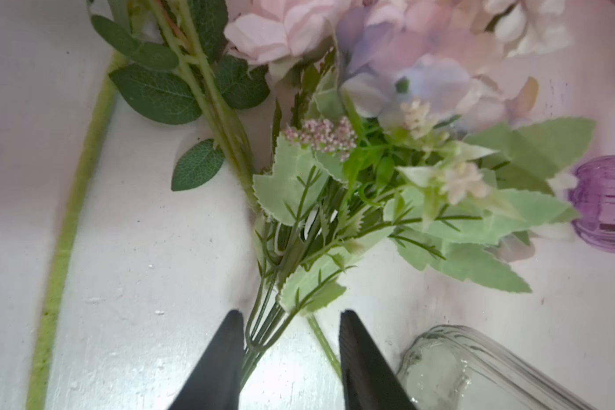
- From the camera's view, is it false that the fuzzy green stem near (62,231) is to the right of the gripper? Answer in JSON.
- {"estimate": "yes"}
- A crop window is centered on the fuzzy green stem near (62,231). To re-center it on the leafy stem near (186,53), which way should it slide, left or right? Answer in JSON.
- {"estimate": "right"}
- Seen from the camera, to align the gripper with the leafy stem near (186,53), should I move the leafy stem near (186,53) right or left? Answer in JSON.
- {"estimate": "right"}
